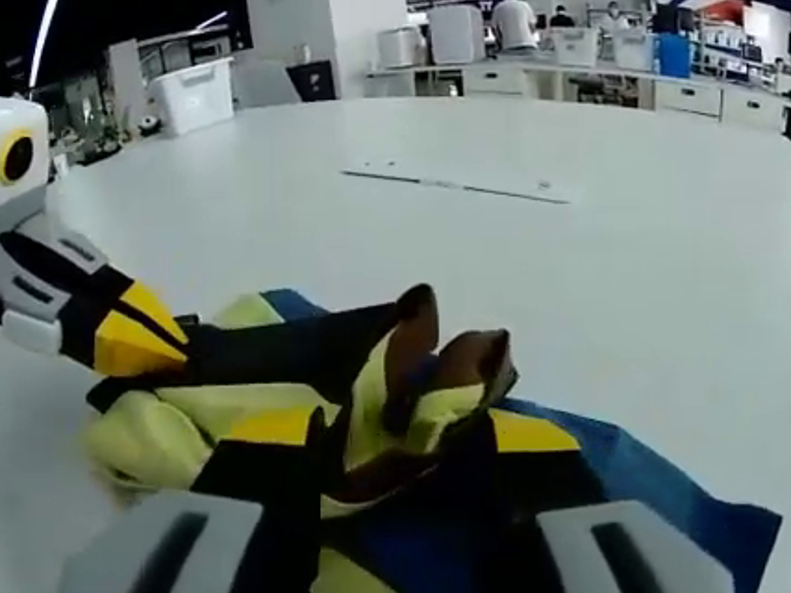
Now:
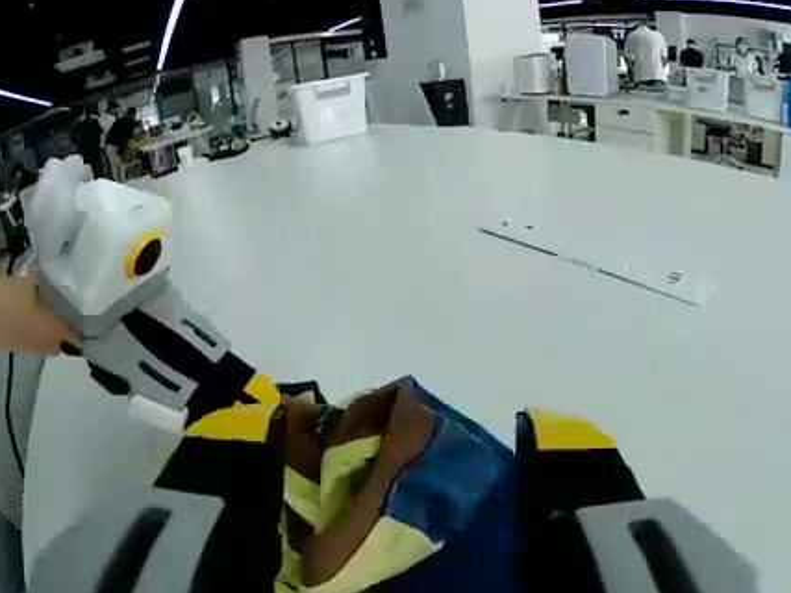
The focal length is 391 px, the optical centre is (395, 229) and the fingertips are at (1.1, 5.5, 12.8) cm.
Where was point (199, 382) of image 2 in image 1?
[72, 293]
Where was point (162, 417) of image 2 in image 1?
[39, 335]
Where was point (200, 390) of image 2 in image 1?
[73, 300]
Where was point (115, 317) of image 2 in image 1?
out of view
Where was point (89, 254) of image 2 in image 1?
out of view
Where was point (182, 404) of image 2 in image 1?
[53, 316]
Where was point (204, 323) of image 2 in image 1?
[82, 240]
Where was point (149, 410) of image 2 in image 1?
[23, 326]
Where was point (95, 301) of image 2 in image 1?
out of view
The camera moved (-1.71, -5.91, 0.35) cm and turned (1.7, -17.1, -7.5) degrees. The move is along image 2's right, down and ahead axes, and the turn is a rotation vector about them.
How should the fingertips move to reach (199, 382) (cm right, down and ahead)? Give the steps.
Match in image 1: (72, 293)
Lens distortion: too large to triangulate
Depth ≈ 18.4 cm
Right of the camera ≈ -10.8 cm
Down from the camera ≈ 8.4 cm
Offset = (right, down, depth) − fingertips = (-10.8, 8.4, 18.4) − (1.1, 5.5, 12.8) = (-11.9, 2.9, 5.6) cm
If I closed now, would that point be between the fingertips? no
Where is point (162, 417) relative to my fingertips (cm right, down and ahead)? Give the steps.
Match in image 1: (39, 335)
Lens distortion: too large to triangulate
Depth ≈ 15.8 cm
Right of the camera ≈ -12.0 cm
Down from the camera ≈ 9.7 cm
Offset = (right, down, depth) − fingertips = (-12.0, 9.7, 15.8) − (1.1, 5.5, 12.8) = (-13.1, 4.2, 3.0) cm
If I closed now, would that point be between the fingertips? no
